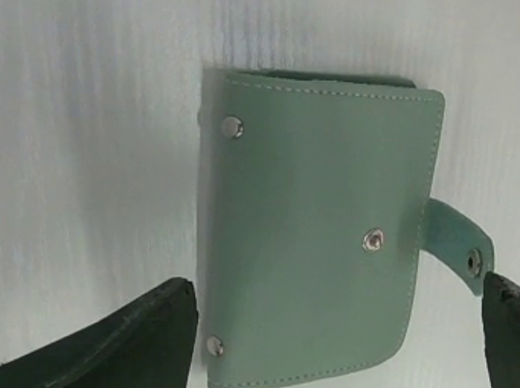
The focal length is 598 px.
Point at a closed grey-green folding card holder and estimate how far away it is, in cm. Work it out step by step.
Position in the image: (308, 245)
Edges: (197, 231), (482, 231)
Size in the image = 482 - 197 = 285 px
Real size: about 9.6 cm
Depth = focal length * real size / size in the image = 598 * 9.6 / 285 = 20.1 cm
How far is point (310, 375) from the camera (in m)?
0.210
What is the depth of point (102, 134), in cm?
16.7
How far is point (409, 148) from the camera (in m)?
0.205
